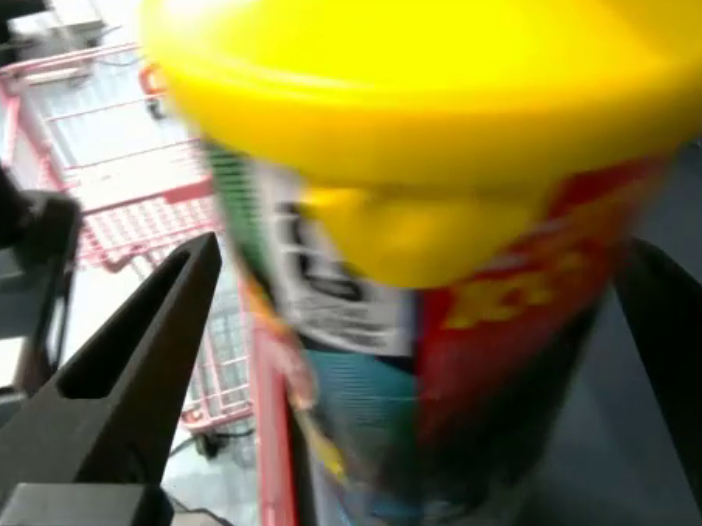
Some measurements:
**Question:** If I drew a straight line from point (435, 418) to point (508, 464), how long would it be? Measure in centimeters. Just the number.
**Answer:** 3.5

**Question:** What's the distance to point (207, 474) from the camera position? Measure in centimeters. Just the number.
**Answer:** 115.2

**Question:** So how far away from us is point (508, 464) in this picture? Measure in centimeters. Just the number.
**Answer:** 10.3

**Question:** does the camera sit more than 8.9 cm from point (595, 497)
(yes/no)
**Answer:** Yes.

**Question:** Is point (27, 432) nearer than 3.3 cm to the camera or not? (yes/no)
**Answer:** No.

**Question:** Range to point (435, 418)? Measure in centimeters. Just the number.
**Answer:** 7.9

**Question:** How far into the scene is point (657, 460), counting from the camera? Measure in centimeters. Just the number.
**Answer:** 20.5

